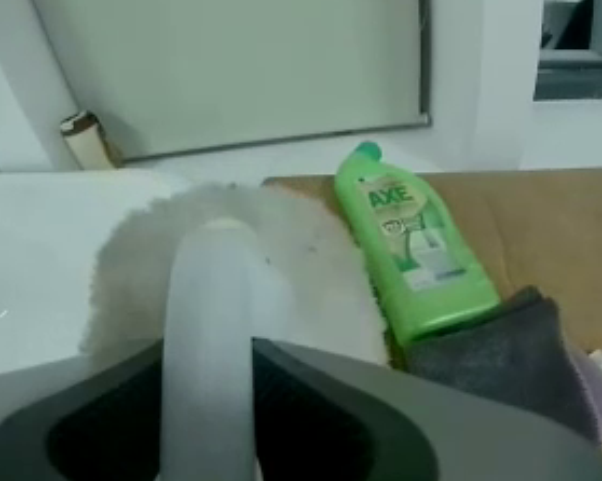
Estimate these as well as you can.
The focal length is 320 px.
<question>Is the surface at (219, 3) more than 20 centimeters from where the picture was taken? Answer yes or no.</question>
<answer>Yes</answer>
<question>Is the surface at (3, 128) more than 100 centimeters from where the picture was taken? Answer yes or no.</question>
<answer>No</answer>
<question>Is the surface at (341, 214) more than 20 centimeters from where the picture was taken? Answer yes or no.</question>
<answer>Yes</answer>
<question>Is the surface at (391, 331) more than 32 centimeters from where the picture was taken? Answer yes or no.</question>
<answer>No</answer>
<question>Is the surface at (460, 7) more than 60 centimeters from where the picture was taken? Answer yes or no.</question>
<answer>No</answer>
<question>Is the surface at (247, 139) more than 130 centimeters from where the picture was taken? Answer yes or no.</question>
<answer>No</answer>
